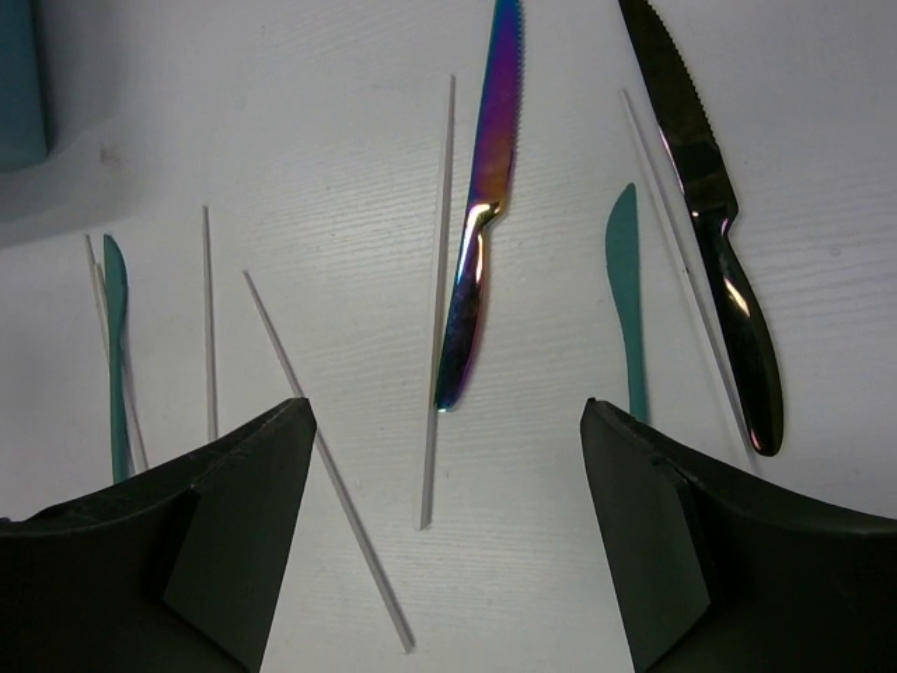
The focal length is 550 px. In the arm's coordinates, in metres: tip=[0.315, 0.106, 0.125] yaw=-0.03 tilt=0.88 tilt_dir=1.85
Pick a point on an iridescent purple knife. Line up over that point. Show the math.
Iridescent purple knife: pixel (496, 126)
Where the gripper would land: (538, 370)
Error right in the image ≈ -0.020 m
Error up in the image ≈ 0.116 m
Image right, in the arm's axes = (cos(yaw), sin(yaw)) = (cos(-0.03), sin(-0.03)) = (1.000, -0.030)
Image up, in the arm's axes = (-sin(yaw), cos(yaw)) = (0.030, 1.000)
Move = error right × image right + error up × image up = -0.020 × (1.000, -0.030) + 0.116 × (0.030, 1.000) = (-0.017, 0.117) m
New position = tip + move = (0.315, 0.106) + (-0.017, 0.117) = (0.298, 0.223) m
Length of the move = √((-0.017)² + 0.117²) = 0.118 m
Already lined up (within 0.02 m)? 0.118 ≥ 0.02, so no
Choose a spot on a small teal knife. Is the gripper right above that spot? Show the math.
Small teal knife: pixel (621, 239)
Where the gripper would land: (538, 370)
Error right in the image ≈ 0.038 m
Error up in the image ≈ 0.060 m
Image right, in the arm's axes = (cos(yaw), sin(yaw)) = (cos(-0.03), sin(-0.03)) = (1.000, -0.030)
Image up, in the arm's axes = (-sin(yaw), cos(yaw)) = (0.030, 1.000)
Move = error right × image right + error up × image up = 0.038 × (1.000, -0.030) + 0.060 × (0.030, 1.000) = (0.040, 0.059) m
New position = tip + move = (0.315, 0.106) + (0.040, 0.059) = (0.355, 0.165) m
Length of the move = √(0.040² + 0.059²) = 0.071 m
Lined up (within 0.02 m)? 0.071 ≥ 0.02, so no
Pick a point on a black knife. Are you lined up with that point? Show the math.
Black knife: pixel (690, 140)
Where the gripper would land: (538, 370)
Error right in the image ≈ 0.066 m
Error up in the image ≈ 0.100 m
Image right, in the arm's axes = (cos(yaw), sin(yaw)) = (cos(-0.03), sin(-0.03)) = (1.000, -0.030)
Image up, in the arm's axes = (-sin(yaw), cos(yaw)) = (0.030, 1.000)
Move = error right × image right + error up × image up = 0.066 × (1.000, -0.030) + 0.100 × (0.030, 1.000) = (0.069, 0.098) m
New position = tip + move = (0.315, 0.106) + (0.069, 0.098) = (0.384, 0.204) m
Length of the move = √(0.069² + 0.098²) = 0.120 m
Lined up (within 0.02 m)? 0.120 ≥ 0.02, so no
